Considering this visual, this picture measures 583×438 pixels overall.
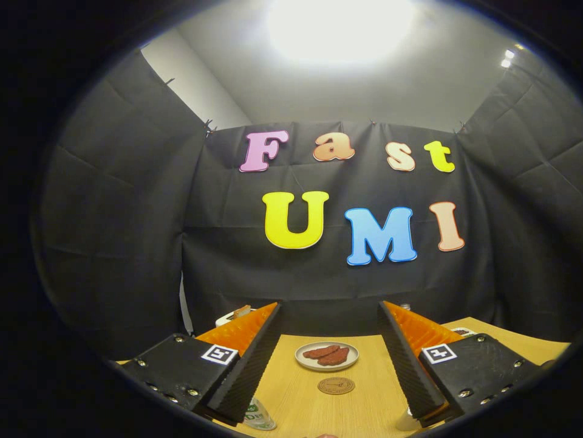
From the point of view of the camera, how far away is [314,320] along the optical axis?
0.737 meters

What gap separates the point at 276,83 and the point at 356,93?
0.801 metres

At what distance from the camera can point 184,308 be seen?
85.1cm

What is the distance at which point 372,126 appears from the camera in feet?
3.252

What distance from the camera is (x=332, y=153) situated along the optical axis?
96.4 centimetres

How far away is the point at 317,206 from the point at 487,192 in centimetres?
94.7

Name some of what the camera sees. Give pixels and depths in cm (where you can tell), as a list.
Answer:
- round brown coaster [336,385]
- small plate [327,356]: 46.4 cm
- green label [259,415]

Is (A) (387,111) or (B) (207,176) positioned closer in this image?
(B) (207,176)

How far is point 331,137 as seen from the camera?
3.273ft

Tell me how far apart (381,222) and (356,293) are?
14.69 inches

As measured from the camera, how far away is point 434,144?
0.895 m

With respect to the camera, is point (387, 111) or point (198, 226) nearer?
point (198, 226)

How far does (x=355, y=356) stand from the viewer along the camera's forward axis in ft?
1.448

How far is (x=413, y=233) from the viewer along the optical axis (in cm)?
77.3

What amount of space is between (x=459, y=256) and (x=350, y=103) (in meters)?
1.880

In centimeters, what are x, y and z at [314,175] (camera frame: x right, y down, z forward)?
(10.7, -24.1, 93.6)

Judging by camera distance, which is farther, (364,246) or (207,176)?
(207,176)

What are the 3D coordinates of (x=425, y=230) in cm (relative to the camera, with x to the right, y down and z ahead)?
(61.1, 5.9, 76.6)
